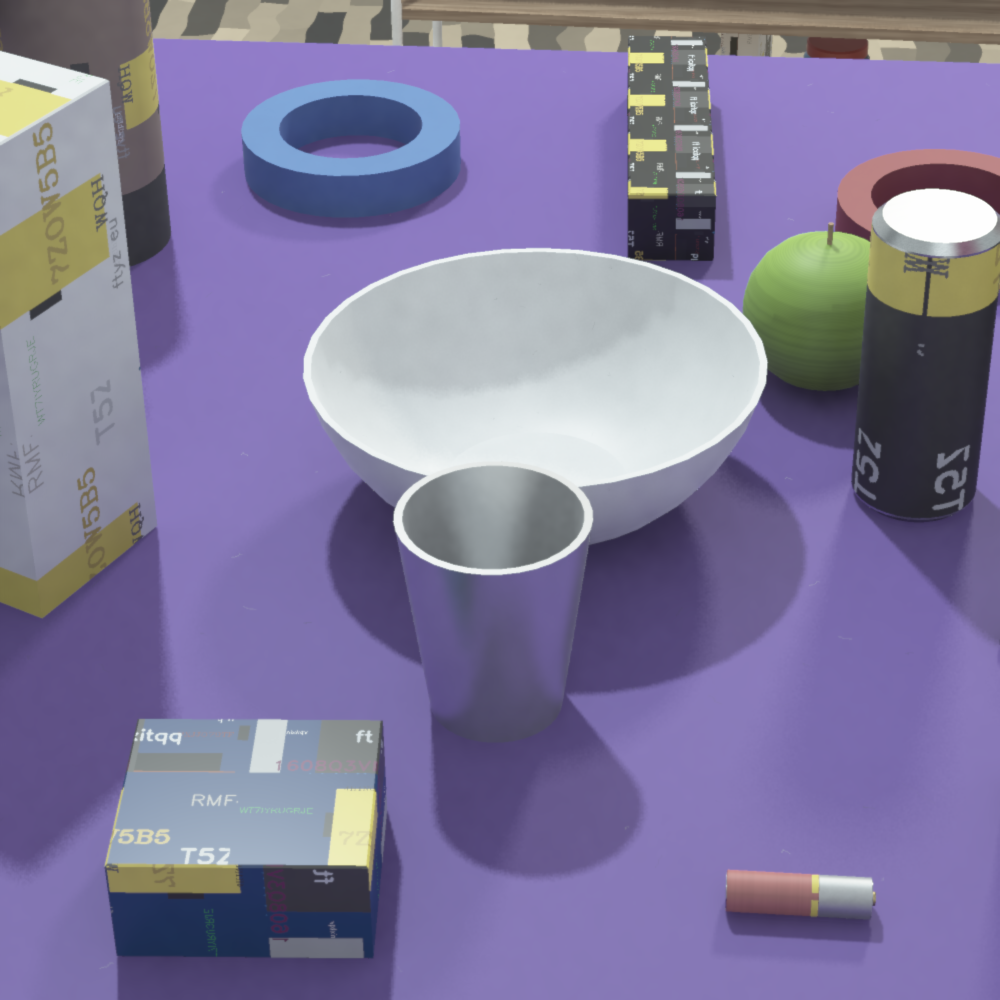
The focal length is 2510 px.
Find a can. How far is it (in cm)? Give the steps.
Position in the image: (926, 354)
Edges: (914, 521), (940, 190)
Size in the image = √((940 - 914)² + (521 - 190)²) = 332 px
True size ≈ 13.9 cm
Distance from the camera = focal length × true size / size in the image = 2510 × 13.9 / 332 = 105.1 cm
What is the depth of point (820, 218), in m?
1.288
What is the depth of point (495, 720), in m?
0.938
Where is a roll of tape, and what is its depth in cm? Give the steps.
Position in the image: (351, 177)
Edges: (243, 149), (460, 149)
Size in the image = 460 - 243 = 217 px
True size ≈ 11.3 cm
Distance from the camera = focal length × true size / size in the image = 2510 × 11.3 / 217 = 130.7 cm
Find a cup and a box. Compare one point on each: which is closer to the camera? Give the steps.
Cup: pixel (494, 615), depth ≈ 90.2 cm
Box: pixel (669, 150), depth ≈ 127.1 cm
Comparison: 90.2 < 127.1
Closer: cup
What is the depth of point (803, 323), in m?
1.108
